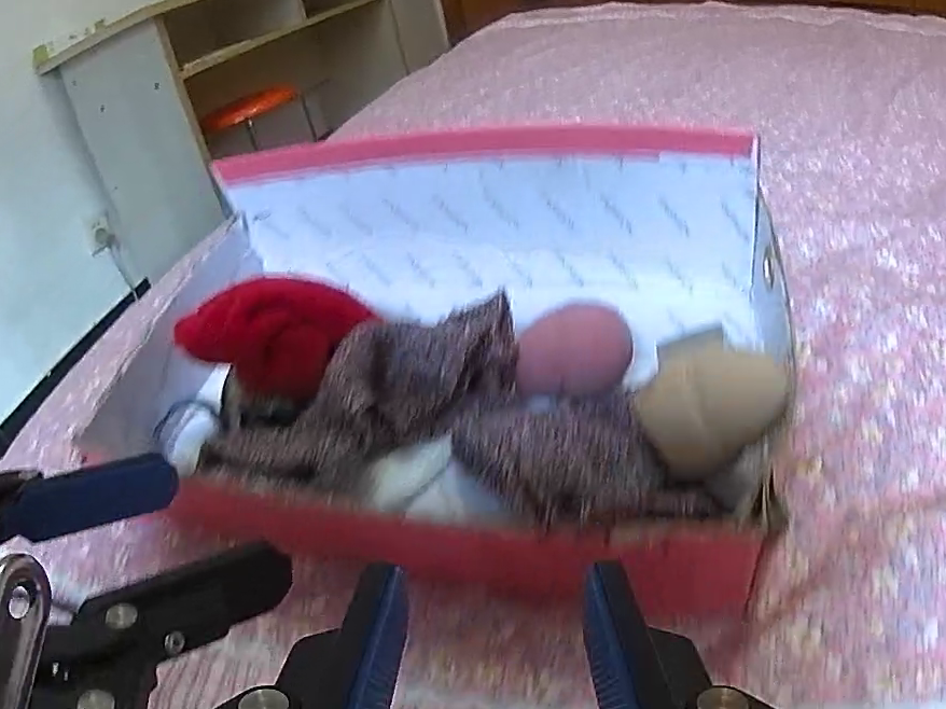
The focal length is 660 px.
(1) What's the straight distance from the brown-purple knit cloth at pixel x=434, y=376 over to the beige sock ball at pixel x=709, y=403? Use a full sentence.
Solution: The 3D distance between the brown-purple knit cloth and the beige sock ball at pixel x=709, y=403 comes to 0.103 m.
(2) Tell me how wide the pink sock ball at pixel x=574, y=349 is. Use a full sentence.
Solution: The width of the pink sock ball at pixel x=574, y=349 is 0.043 m.
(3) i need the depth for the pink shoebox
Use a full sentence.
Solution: From the lens, the pink shoebox is about 0.190 m away.
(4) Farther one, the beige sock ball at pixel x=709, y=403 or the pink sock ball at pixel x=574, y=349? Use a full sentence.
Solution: Of the two, the beige sock ball at pixel x=709, y=403 and the pink sock ball at pixel x=574, y=349, the farther is the pink sock ball.
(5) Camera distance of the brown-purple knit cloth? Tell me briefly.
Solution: The brown-purple knit cloth sits 0.240 m from the camera.
